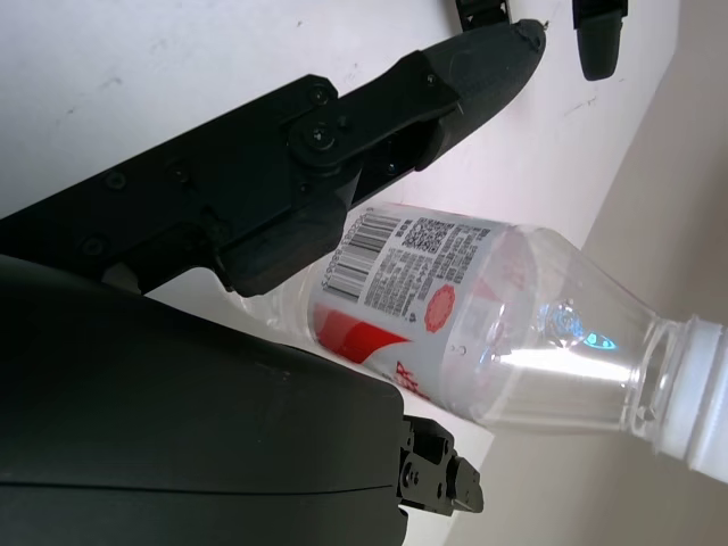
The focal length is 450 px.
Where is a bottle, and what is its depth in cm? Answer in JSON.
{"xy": [486, 317], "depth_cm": 11.1}
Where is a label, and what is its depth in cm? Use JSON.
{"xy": [388, 296], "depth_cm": 12.3}
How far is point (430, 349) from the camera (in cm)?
11.4
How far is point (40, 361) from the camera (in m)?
0.05
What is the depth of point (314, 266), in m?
0.14
